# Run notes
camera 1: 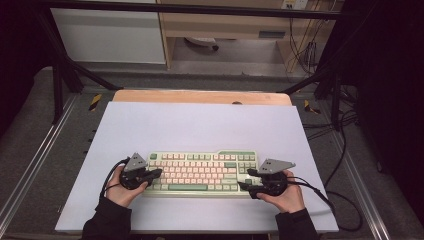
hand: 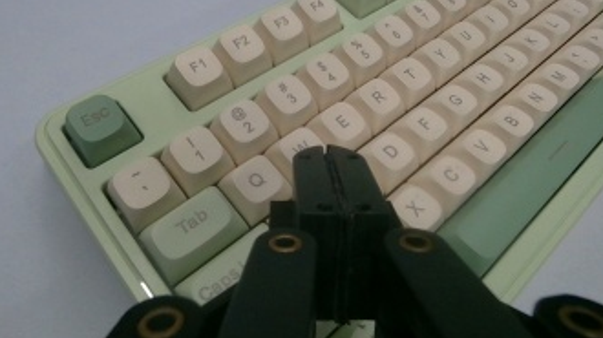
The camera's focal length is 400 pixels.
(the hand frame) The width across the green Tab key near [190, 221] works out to 1.7 cm.
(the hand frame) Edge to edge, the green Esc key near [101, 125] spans 1.9 cm.
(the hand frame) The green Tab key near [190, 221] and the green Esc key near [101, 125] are 4.2 cm apart.
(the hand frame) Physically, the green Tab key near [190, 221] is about 2.6 cm in length.
